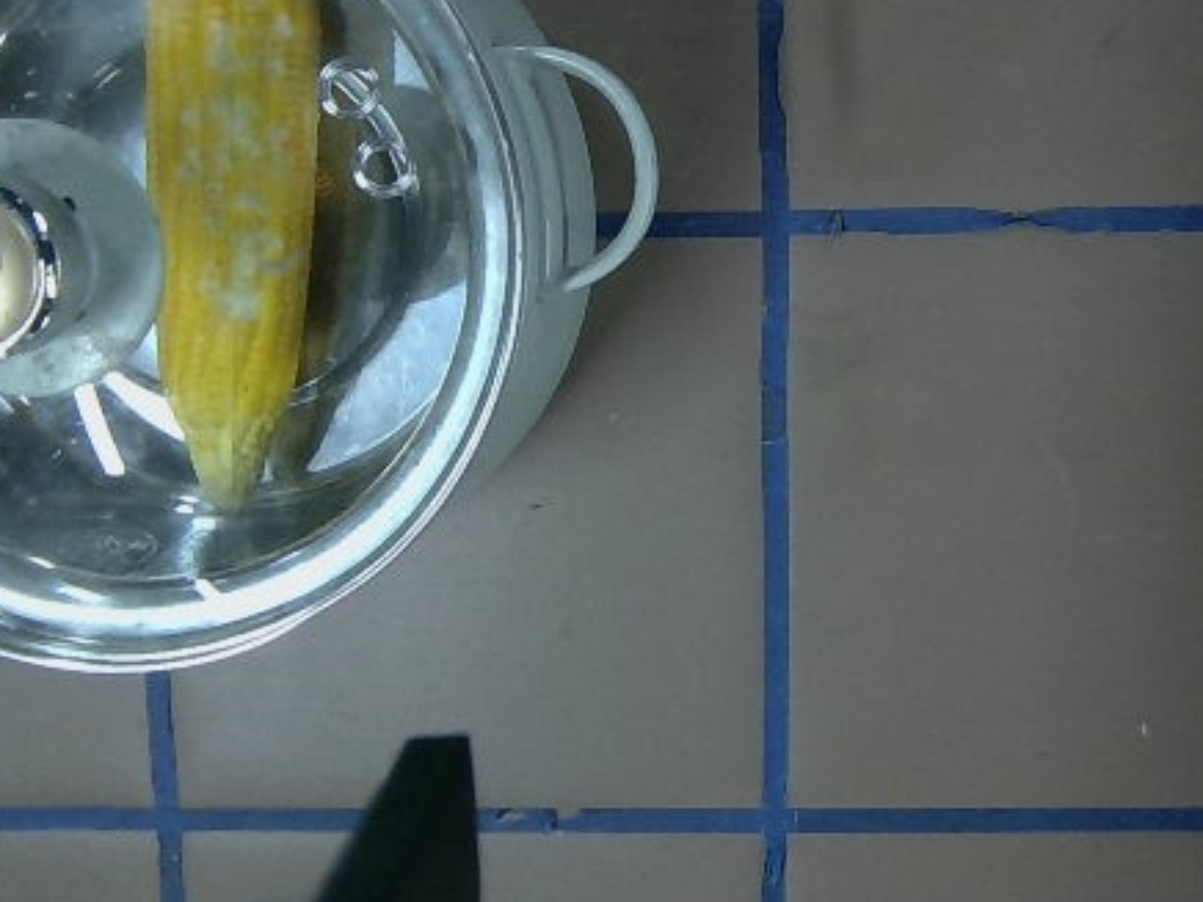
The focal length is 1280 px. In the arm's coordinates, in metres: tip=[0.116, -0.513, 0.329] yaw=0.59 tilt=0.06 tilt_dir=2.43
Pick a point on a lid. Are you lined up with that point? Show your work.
Lid: at (426, 462)
Going straight down, the gripper lands at: (809, 394)
Offset right in the picture ≈ -0.111 m
Offset up in the picture ≈ 0.001 m
Picture right, in the arm's axes = (cos(yaw), sin(yaw)) = (cos(0.59), sin(0.59)) = (0.831, 0.556)
Picture up, in the arm's axes = (-sin(yaw), cos(yaw)) = (-0.556, 0.831)
Move = offset right × picture right + offset up × picture up = -0.111 × (0.831, 0.556) + 0.001 × (-0.556, 0.831) = (-0.093, -0.061) m
Target = tip + move = (0.116, -0.513) + (-0.093, -0.061) = (0.023, -0.574) m
Distance to move = √((-0.093)² + (-0.061)²) = 0.111 m
Lined up (within 0.02 m)? 0.111 ≥ 0.02, so no
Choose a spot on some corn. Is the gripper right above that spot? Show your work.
Corn: at (235, 235)
Going straight down, the gripper lands at: (809, 394)
Offset right in the picture ≈ -0.175 m
Offset up in the picture ≈ 0.067 m
Picture right, in the arm's axes = (cos(yaw), sin(yaw)) = (cos(0.59), sin(0.59)) = (0.831, 0.556)
Picture up, in the arm's axes = (-sin(yaw), cos(yaw)) = (-0.556, 0.831)
Move = offset right × picture right + offset up × picture up = -0.175 × (0.831, 0.556) + 0.067 × (-0.556, 0.831) = (-0.183, -0.042) m
Target = tip + move = (0.116, -0.513) + (-0.183, -0.042) = (-0.067, -0.555) m
Distance to move = √((-0.183)² + (-0.042)²) = 0.188 m
Lined up (within 0.02 m)? 0.188 ≥ 0.02, so no
